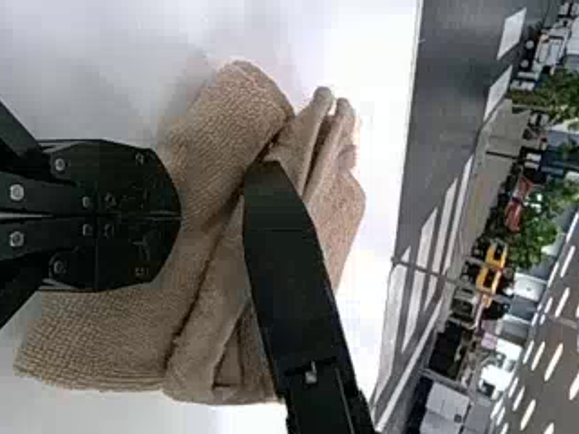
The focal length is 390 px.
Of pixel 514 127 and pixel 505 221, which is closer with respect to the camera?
pixel 514 127

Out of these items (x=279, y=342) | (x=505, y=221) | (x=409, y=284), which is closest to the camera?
(x=279, y=342)

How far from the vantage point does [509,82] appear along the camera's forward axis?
23.506 feet

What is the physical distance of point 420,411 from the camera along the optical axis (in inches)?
294.05

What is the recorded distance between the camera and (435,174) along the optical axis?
446.1 centimetres

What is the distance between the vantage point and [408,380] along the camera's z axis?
651.9cm

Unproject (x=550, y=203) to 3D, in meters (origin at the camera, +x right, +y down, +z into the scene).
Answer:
(7.534, -0.390, 10.830)

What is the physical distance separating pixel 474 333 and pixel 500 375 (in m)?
1.188

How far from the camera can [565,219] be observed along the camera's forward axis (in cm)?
1074.2

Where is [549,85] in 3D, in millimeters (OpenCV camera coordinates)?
(5232, -2646, 7553)

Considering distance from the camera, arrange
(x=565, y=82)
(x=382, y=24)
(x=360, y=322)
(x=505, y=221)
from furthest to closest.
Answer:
(x=505, y=221) → (x=565, y=82) → (x=360, y=322) → (x=382, y=24)

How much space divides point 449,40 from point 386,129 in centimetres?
372.6

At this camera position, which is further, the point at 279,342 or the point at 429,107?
the point at 429,107

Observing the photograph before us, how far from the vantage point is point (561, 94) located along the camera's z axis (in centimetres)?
738.1

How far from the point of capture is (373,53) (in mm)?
365

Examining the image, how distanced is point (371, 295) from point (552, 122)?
8.876m

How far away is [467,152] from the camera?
5653 mm

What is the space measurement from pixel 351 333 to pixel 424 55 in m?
3.103

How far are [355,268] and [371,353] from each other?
0.874 feet

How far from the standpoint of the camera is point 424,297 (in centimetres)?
575.6

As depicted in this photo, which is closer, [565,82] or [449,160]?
[449,160]

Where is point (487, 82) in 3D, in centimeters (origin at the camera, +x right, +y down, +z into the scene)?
(285.8, -194.5, 546.6)

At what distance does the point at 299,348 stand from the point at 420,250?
16.039 feet
